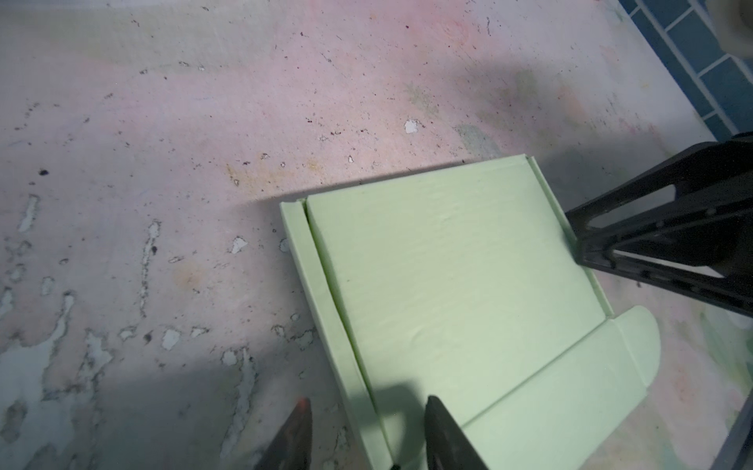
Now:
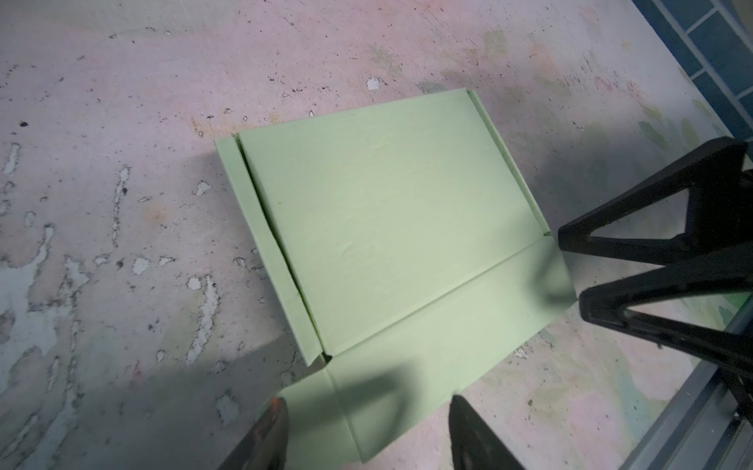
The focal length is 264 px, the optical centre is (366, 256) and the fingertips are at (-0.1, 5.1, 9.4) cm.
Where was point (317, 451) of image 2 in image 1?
out of view
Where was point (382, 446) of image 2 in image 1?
out of view
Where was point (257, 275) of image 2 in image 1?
[297, 345]
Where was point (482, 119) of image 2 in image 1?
[542, 187]
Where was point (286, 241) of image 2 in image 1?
[354, 324]
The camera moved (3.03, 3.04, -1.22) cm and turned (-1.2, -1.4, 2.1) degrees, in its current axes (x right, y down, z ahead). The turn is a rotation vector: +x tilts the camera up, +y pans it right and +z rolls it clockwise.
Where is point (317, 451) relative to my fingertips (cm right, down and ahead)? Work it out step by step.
In image 1: out of view, so can't triangulate
Estimated depth ≈ 9.9 cm
Right of the camera ≈ -1.8 cm
Down from the camera ≈ 6.8 cm
Offset = (right, down, depth) - fingertips = (-1.8, 6.8, 9.9) - (-0.1, 5.1, 9.4) = (-1.7, 1.7, 0.5) cm
Between the fingers? maybe
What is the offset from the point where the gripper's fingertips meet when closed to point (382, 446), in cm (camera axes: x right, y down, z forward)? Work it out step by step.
In image 1: out of view, so can't triangulate
Estimated depth ≈ 10.6 cm
Right of the camera ≈ 0.7 cm
Down from the camera ≈ 7.1 cm
Offset = (right, down, depth) - fingertips = (0.7, 7.1, 10.6) - (-0.1, 5.1, 9.4) = (0.8, 2.0, 1.2) cm
Between the fingers? no
